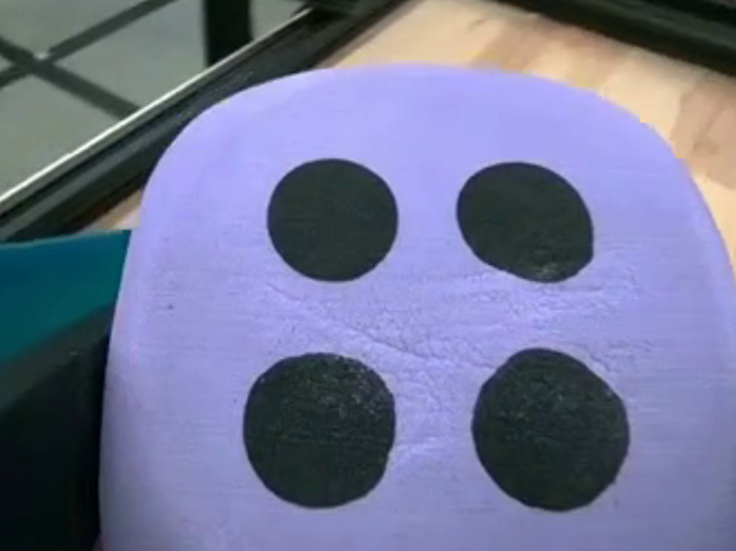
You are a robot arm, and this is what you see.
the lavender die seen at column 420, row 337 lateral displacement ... Left by 0.003 m.
